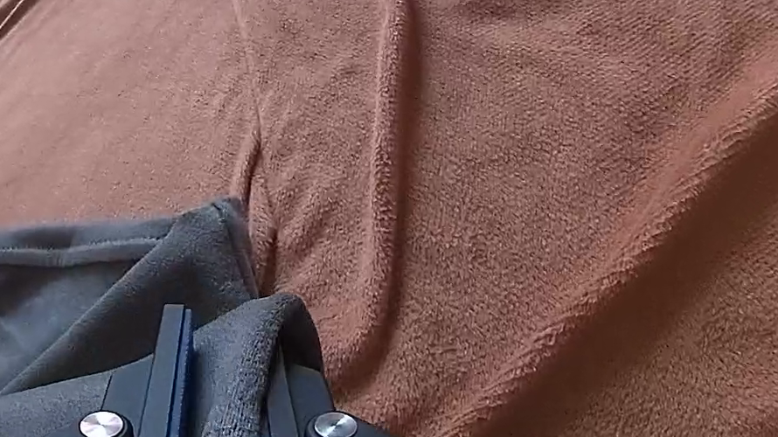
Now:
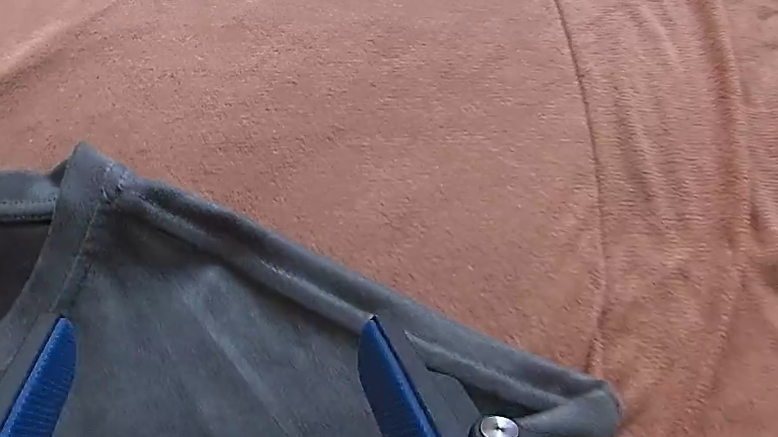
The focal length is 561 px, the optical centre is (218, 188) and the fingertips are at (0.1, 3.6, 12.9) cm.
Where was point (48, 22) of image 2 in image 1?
out of view
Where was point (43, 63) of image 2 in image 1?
out of view
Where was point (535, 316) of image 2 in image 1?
[194, 184]
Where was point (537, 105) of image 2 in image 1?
[192, 33]
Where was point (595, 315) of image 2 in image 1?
[247, 155]
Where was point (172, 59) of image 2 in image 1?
out of view
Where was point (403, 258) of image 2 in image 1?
[94, 197]
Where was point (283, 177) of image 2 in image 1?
[25, 188]
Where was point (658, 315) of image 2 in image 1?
[325, 120]
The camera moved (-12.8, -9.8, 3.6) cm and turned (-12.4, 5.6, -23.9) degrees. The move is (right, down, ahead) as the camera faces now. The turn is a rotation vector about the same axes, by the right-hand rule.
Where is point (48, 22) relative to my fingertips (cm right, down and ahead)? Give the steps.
Match in image 1: out of view, so can't triangulate
Depth by eye ≈ 30.2 cm
Right of the camera ≈ -9.8 cm
Down from the camera ≈ -9.6 cm
Offset = (right, down, depth) - fingertips = (-9.8, -9.6, 30.2) - (0.1, 3.6, 12.9) = (-9.9, -13.2, 17.3) cm
Between the fingers? no
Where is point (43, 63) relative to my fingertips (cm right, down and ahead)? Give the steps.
Match in image 1: out of view, so can't triangulate
Depth by eye ≈ 28.7 cm
Right of the camera ≈ -9.4 cm
Down from the camera ≈ -6.8 cm
Offset = (right, down, depth) - fingertips = (-9.4, -6.8, 28.7) - (0.1, 3.6, 12.9) = (-9.5, -10.4, 15.8) cm
Between the fingers? no
